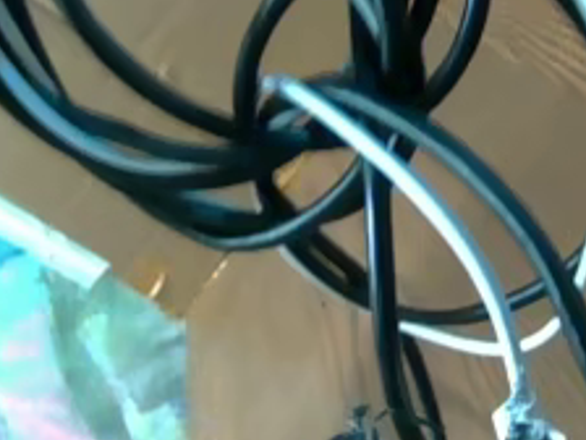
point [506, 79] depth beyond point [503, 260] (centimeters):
14.7
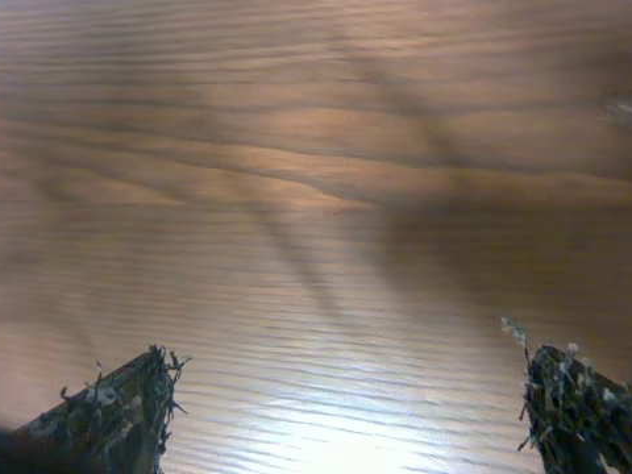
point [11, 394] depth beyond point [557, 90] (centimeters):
5.7
